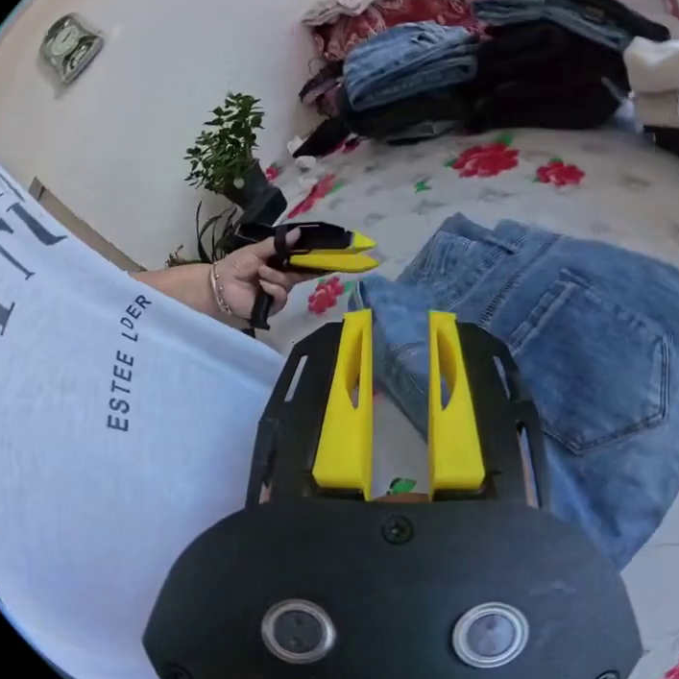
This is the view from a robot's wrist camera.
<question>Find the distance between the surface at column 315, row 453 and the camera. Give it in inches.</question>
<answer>2.7 in</answer>
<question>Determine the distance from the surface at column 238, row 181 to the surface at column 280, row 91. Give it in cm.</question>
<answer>71.4 cm</answer>
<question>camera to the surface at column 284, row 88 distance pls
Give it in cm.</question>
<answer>103.5 cm</answer>
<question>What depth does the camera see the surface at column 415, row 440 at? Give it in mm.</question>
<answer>260 mm</answer>
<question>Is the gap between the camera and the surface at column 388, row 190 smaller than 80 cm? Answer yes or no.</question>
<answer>yes</answer>
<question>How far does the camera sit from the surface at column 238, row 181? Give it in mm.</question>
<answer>890 mm</answer>
